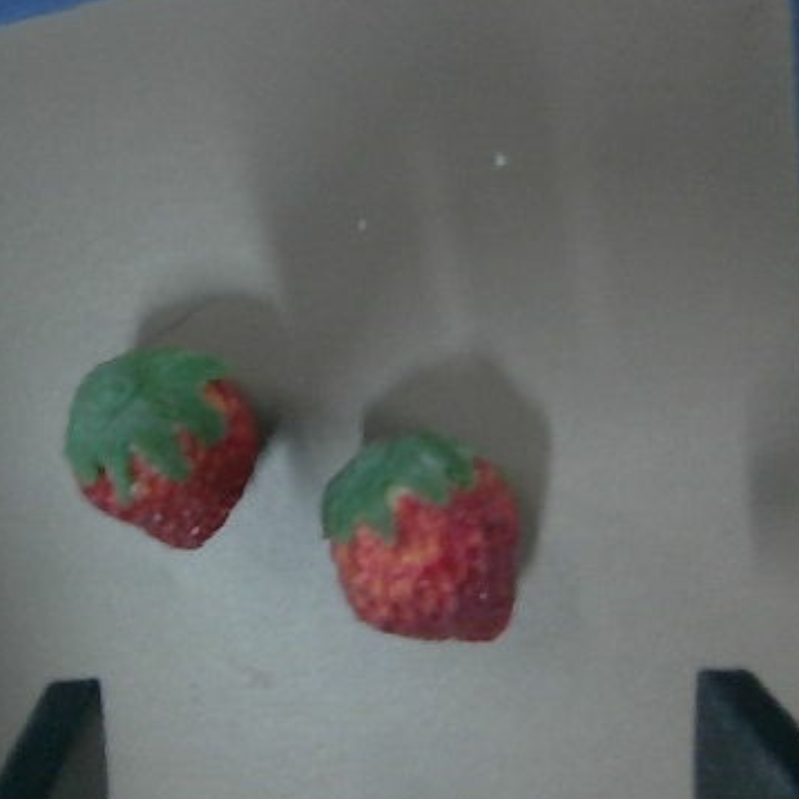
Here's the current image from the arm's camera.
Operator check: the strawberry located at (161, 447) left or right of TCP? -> Left.
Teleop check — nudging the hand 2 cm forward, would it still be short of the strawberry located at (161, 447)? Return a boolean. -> False
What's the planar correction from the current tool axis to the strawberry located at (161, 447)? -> Left by 3.7 cm and up by 3.9 cm.
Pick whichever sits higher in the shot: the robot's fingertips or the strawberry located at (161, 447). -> The strawberry located at (161, 447).
